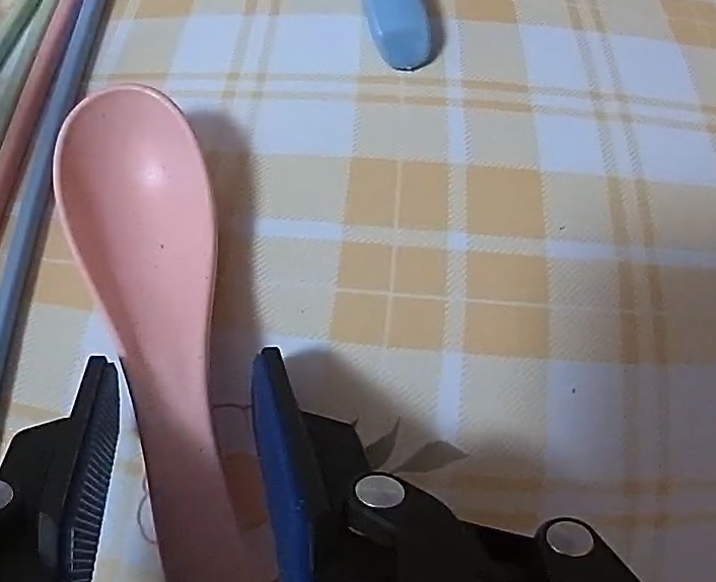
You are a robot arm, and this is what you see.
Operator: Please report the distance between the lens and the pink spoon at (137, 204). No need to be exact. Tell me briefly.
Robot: In this image, the depth of the pink spoon at (137, 204) is roughly 14 centimetres.
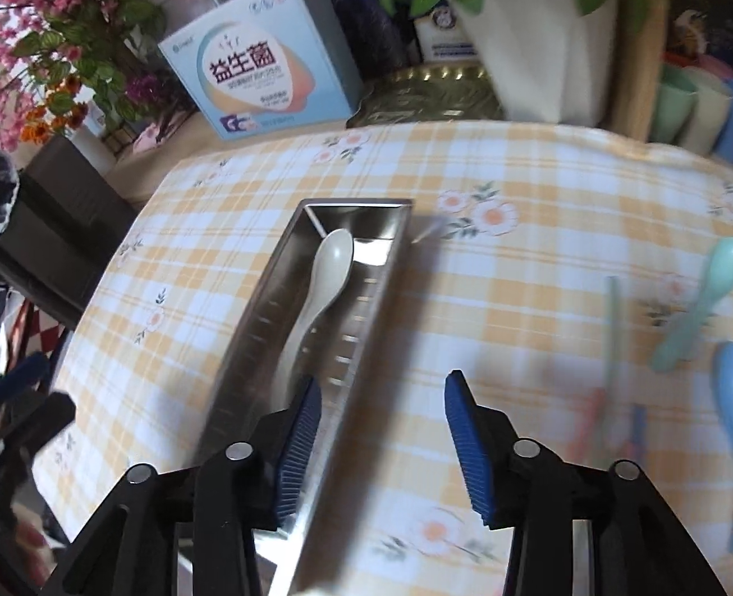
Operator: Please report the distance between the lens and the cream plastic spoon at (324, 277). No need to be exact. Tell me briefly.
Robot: In this image, the depth of the cream plastic spoon at (324, 277) is roughly 26 centimetres.
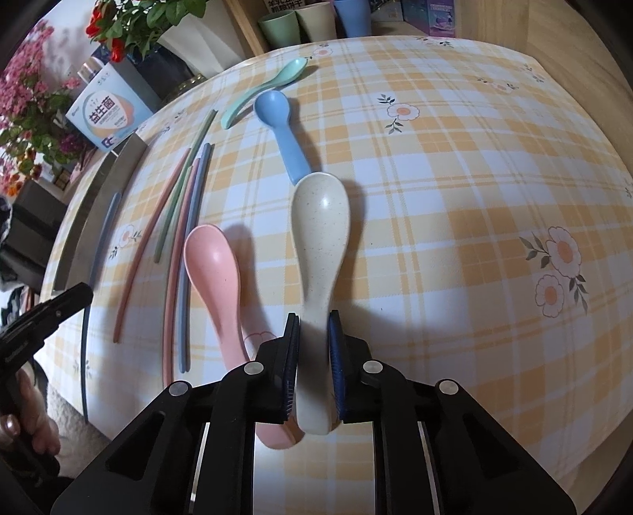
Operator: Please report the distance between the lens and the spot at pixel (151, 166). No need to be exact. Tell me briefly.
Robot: In this image, the depth of the spot at pixel (151, 166) is roughly 27 centimetres.
